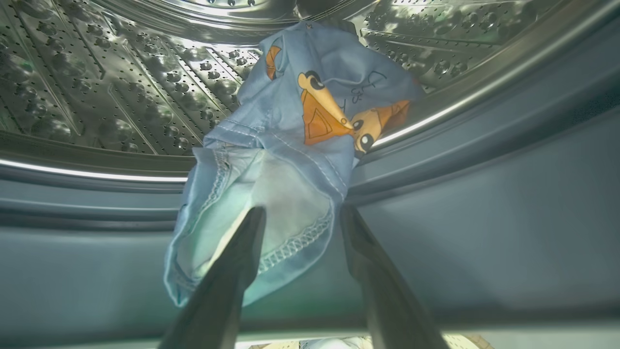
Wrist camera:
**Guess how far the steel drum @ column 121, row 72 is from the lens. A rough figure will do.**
261mm

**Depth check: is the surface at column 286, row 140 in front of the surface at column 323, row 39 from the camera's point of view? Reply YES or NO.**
YES

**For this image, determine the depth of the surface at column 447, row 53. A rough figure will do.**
220mm

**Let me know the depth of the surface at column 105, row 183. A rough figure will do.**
129mm

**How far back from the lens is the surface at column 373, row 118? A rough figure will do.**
131mm

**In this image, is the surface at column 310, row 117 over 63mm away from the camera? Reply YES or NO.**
YES

